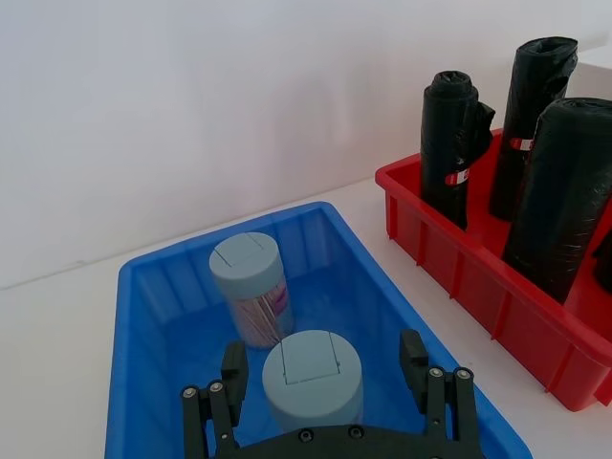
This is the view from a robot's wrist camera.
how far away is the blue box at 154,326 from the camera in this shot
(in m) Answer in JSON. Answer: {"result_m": 0.288}
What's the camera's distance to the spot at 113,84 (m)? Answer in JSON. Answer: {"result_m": 0.330}
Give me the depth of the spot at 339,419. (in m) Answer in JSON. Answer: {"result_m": 0.160}
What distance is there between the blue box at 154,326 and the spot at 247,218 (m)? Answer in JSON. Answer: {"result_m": 0.183}
